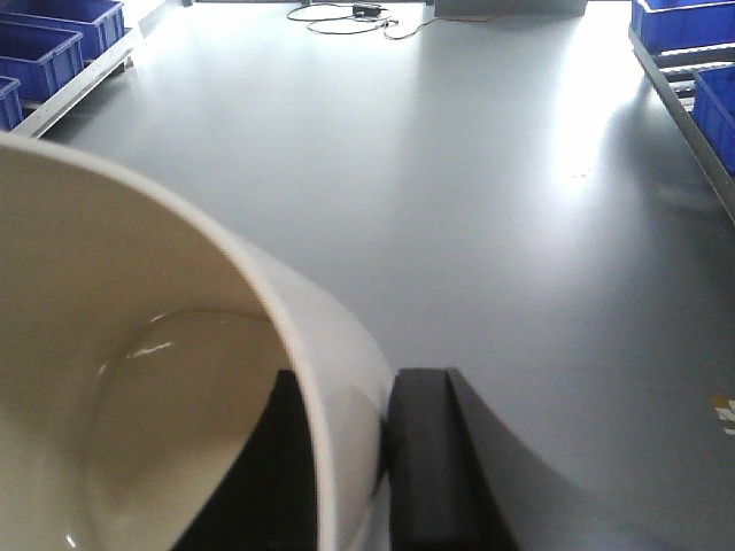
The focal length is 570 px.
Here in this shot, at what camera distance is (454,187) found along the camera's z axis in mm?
1964

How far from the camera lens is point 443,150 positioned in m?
2.16

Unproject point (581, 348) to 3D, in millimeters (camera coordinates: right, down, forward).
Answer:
(525, 229, 1390)

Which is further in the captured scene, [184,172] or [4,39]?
[4,39]

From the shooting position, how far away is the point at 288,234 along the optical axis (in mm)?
1808

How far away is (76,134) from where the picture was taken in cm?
241.4

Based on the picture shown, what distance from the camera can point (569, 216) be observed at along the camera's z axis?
1799mm

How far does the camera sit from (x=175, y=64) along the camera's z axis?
9.717 feet

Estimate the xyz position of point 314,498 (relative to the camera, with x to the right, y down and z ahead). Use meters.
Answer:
(-0.007, 0.035, 0.082)

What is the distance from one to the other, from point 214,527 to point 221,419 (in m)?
0.10

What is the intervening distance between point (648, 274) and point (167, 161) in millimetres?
1724

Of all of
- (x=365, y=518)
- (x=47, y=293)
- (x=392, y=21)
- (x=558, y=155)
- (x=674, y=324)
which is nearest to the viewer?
(x=365, y=518)

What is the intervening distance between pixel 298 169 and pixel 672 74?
4.625 feet

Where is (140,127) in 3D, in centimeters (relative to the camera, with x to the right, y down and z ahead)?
(-96.4, -54.4, 243.8)

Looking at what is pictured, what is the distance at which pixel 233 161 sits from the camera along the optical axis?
2184 mm

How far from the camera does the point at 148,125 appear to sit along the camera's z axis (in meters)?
2.45

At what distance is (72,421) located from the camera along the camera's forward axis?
0.525 feet

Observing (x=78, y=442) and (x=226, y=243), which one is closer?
(x=226, y=243)

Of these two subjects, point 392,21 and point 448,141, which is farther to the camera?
point 392,21

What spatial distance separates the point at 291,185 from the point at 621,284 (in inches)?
44.30

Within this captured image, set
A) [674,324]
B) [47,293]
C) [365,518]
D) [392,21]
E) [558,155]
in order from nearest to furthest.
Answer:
[365,518] → [47,293] → [674,324] → [558,155] → [392,21]

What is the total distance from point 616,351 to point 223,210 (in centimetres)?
128.3

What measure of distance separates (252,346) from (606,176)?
6.615 feet
